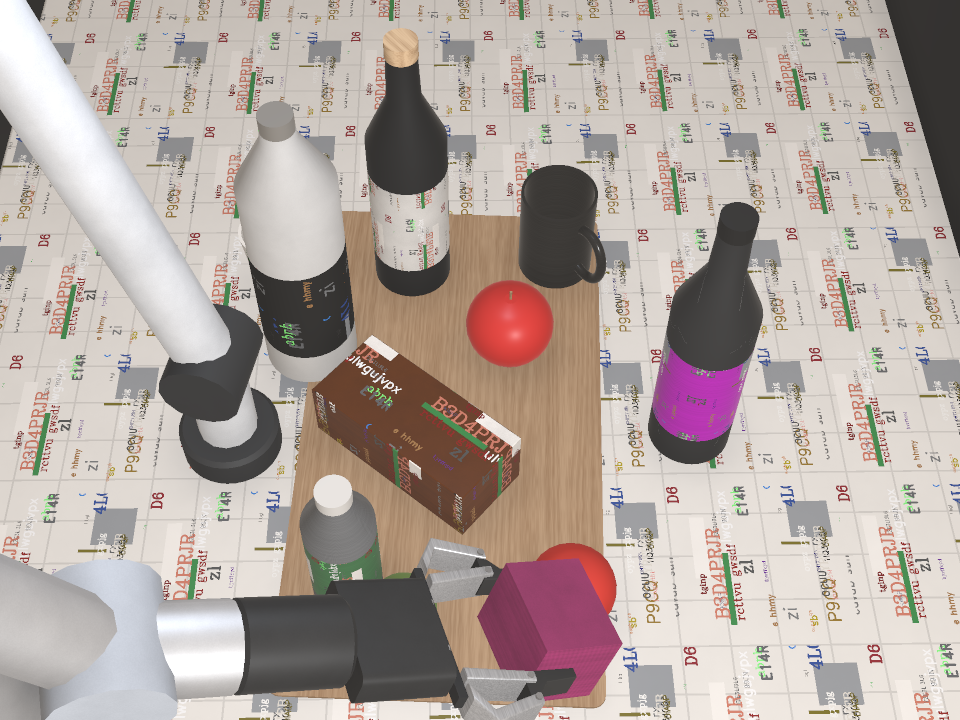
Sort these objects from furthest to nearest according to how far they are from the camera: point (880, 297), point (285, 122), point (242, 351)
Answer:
1. point (880, 297)
2. point (242, 351)
3. point (285, 122)

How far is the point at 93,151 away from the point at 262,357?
40.6 centimetres

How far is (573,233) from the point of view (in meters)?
1.300

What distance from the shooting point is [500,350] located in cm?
125.9

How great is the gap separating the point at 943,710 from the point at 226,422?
25.75 inches

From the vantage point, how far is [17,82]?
0.879m

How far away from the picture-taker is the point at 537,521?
120.9cm

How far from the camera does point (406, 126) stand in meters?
1.187

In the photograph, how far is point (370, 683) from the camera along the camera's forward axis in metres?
0.758

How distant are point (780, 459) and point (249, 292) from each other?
55.0cm

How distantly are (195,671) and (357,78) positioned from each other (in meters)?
0.962

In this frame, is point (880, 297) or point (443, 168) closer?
point (443, 168)

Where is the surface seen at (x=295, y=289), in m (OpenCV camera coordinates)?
(-0.162, -0.062, 1.180)

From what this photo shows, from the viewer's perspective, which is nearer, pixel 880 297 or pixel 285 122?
pixel 285 122

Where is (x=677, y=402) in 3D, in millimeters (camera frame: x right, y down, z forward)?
(173, 37, 1179)

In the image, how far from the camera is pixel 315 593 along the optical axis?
1.154 metres

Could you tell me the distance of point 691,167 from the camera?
146.8 cm

